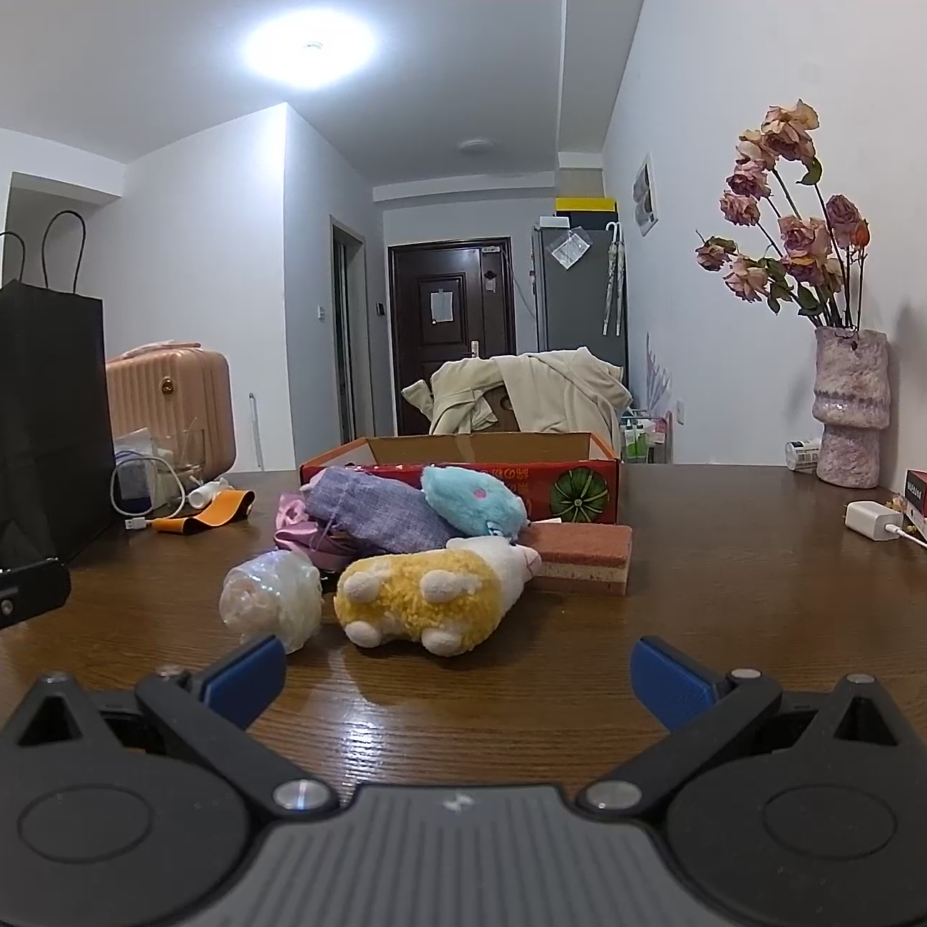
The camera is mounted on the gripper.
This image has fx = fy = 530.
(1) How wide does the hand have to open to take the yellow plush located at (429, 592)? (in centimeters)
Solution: 6.0 cm.
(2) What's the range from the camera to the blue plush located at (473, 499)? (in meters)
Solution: 0.379 m.
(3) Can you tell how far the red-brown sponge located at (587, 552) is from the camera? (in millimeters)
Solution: 369 mm.
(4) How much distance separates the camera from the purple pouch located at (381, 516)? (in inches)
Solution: 15.3 in.
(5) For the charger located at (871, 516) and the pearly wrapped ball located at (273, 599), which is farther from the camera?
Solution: The charger.
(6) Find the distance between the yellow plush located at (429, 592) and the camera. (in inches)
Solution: 11.1 in.
